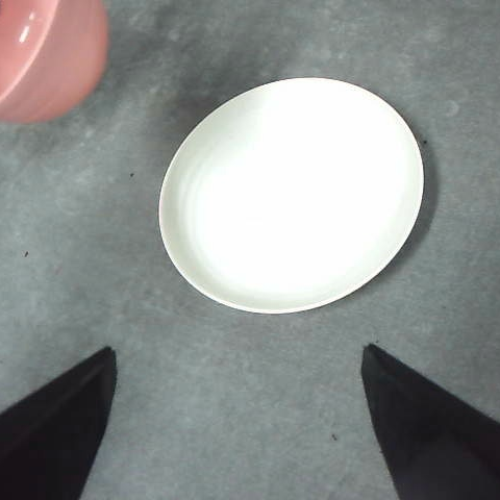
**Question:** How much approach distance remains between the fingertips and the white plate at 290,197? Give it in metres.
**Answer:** 0.257

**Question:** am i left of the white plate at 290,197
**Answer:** Yes.

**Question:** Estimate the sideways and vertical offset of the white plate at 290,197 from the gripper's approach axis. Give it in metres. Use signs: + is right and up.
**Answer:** (0.041, -0.024)

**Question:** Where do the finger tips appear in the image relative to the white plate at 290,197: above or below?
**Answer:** Below.

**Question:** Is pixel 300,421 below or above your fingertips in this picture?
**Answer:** Below.

